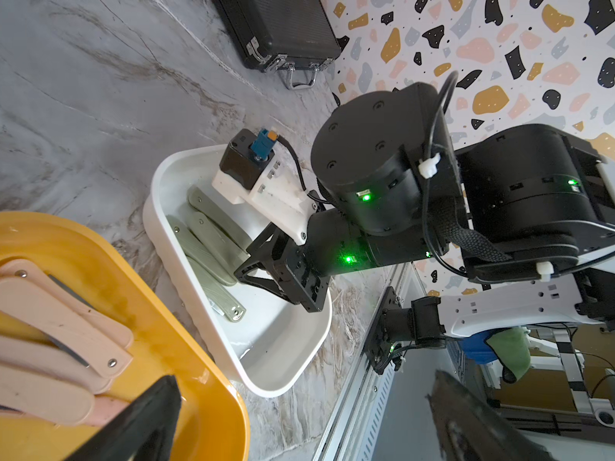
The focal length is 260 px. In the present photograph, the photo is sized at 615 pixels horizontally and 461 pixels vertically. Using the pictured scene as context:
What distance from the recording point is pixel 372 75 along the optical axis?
2.201ft

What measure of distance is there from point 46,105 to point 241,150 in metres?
0.181

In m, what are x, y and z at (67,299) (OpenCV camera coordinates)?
(-0.182, 0.049, 0.193)

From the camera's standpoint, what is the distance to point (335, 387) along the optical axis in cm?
40.9

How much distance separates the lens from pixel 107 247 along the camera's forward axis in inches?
7.01

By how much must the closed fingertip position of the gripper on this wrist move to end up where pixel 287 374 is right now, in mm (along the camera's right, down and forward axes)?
(-21, 95, 187)

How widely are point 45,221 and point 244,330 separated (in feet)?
0.688

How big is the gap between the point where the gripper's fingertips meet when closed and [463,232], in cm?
12.5

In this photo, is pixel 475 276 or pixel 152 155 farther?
pixel 152 155

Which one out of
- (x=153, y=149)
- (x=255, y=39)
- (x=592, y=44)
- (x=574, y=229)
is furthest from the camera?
(x=592, y=44)

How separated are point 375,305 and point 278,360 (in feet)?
1.050

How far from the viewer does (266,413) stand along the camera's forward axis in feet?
1.000

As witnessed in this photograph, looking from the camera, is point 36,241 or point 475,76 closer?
point 36,241

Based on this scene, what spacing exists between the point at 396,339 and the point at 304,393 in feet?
0.845

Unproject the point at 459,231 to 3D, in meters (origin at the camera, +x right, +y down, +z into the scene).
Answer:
(0.091, 0.001, 0.156)

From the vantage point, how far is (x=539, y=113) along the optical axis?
22.02 inches

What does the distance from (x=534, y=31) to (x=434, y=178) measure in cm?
62.8

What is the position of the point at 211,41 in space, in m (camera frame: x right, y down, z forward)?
(-0.144, -0.265, 0.397)

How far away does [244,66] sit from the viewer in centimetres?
44.0

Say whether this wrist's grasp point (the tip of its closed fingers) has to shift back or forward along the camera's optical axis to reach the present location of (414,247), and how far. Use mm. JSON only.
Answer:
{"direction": "forward", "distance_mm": 94}

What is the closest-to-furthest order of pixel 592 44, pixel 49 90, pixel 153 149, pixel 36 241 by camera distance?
pixel 36 241
pixel 49 90
pixel 153 149
pixel 592 44

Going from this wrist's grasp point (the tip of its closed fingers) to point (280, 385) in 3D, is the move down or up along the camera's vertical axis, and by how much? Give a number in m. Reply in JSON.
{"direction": "down", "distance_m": 0.097}

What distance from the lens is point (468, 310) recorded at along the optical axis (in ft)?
1.441

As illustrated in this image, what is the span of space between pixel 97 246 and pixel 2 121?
0.132m

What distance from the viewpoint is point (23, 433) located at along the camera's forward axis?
6.52 inches

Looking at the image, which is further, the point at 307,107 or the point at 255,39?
the point at 307,107

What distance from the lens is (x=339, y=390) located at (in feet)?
1.351
